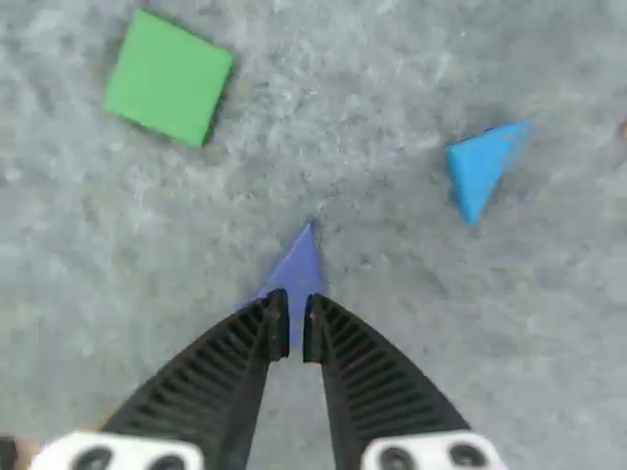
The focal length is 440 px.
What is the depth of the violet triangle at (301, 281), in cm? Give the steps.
Actual span ≈ 2.4 cm
Edge pixels: (270, 271), (322, 289)
Apparent span = √((322 − 270)² + (289 − 271)²) = 55 px
Depth = focal length × actual span ÷ apparent span = 440 × 2.4 ÷ 55 = 19.2 cm
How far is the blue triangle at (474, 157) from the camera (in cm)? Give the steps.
Actual span ≈ 2.5 cm
Edge pixels: (451, 144), (501, 173)
Apparent span = √((501 − 451)² + (173 − 144)²) = 58 px
Depth = focal length × actual span ÷ apparent span = 440 × 2.5 ÷ 58 = 19.0 cm
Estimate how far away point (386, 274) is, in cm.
19.9
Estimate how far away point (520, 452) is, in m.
0.238
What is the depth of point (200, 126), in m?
0.163
